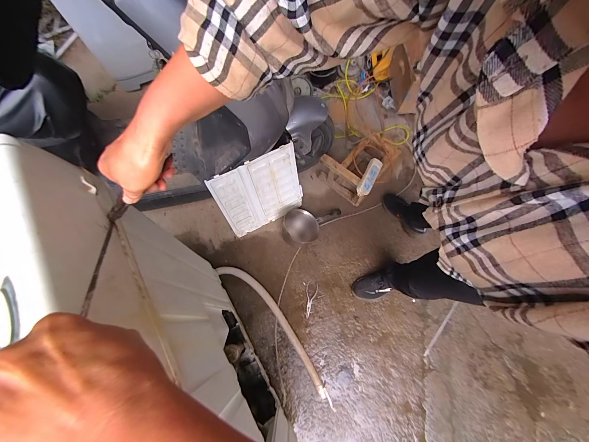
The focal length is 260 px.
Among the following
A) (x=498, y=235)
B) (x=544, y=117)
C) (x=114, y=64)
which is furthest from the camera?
(x=114, y=64)

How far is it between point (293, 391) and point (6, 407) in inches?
43.44

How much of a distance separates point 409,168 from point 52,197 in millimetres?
1368

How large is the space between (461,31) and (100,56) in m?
1.49

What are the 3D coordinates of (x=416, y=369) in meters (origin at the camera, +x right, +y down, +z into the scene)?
(0.488, 0.597, 1.055)

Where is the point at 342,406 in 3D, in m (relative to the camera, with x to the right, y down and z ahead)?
(0.184, 0.722, 1.019)

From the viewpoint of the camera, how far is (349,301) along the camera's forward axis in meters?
1.16

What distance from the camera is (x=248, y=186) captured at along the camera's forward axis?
40.27 inches

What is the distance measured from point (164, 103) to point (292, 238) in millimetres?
911

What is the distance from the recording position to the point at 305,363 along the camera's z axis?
1.07 metres

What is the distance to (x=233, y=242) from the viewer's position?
1229mm

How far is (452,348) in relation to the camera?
3.518 ft

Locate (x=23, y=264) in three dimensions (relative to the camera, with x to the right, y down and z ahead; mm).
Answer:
(-257, 41, 248)

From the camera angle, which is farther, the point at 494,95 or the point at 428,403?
the point at 428,403

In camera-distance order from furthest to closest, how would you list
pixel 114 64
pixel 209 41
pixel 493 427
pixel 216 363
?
pixel 114 64, pixel 493 427, pixel 216 363, pixel 209 41

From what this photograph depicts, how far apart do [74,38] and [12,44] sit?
4.225 ft

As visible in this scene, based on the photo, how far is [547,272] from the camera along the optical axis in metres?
0.17

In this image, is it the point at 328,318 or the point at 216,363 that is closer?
the point at 216,363

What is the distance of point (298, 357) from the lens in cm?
109.0

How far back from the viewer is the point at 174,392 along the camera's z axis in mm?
141

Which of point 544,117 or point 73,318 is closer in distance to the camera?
point 544,117

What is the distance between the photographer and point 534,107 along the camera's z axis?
144mm

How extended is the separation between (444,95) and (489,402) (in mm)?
1257
